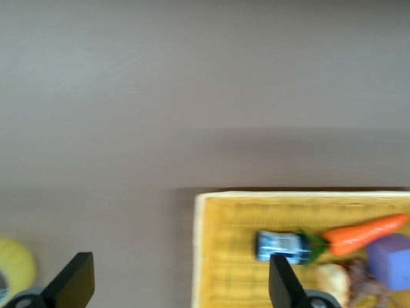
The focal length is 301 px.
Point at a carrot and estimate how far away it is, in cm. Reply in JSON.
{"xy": [365, 233], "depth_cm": 46.3}
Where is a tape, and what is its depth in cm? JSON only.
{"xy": [15, 259], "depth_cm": 46.0}
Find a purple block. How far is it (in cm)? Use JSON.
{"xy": [397, 263], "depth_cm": 44.0}
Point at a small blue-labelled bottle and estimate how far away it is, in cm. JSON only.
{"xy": [280, 245], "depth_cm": 45.0}
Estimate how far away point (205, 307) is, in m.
0.47
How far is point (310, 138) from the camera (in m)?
0.47
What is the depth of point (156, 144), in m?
0.46
